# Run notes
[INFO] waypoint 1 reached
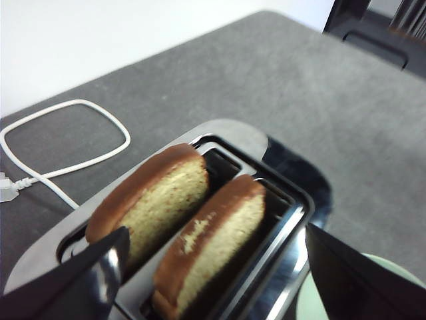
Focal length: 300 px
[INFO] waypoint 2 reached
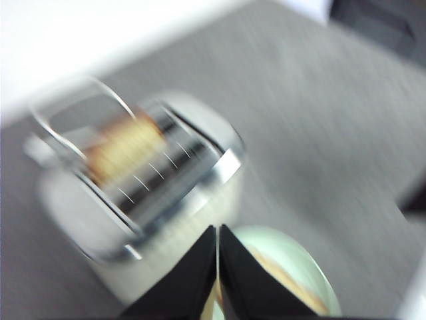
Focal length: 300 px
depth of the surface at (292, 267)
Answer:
The surface at (292, 267) appears at a camera distance of 49.4cm.
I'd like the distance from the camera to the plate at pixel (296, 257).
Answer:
The plate at pixel (296, 257) is at a depth of 50.7cm.
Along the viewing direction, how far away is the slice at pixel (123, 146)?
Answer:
From the viewpoint of this photo, the slice at pixel (123, 146) is 38.0cm away.
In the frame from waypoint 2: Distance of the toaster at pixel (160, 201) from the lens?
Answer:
The estimated depth of the toaster at pixel (160, 201) from the camera is 35.7cm.
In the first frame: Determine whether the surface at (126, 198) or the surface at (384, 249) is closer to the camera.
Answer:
Of the two, the surface at (126, 198) and the surface at (384, 249), the one nearest the camera is the surface at (126, 198).
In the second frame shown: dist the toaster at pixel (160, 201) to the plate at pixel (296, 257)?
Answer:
The plate at pixel (296, 257) lies at a distance from the toaster at pixel (160, 201) of about 27.4cm.
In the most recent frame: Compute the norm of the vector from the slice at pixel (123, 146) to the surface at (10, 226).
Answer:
Straight-line distance, the slice at pixel (123, 146) to the surface at (10, 226): 30.0cm.
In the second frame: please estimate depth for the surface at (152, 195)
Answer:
In camera coordinates, the surface at (152, 195) has a depth of 36.2cm.
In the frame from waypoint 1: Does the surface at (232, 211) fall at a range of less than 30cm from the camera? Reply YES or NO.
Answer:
YES
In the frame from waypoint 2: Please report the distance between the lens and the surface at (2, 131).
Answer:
The surface at (2, 131) appears at a camera distance of 64.1cm.
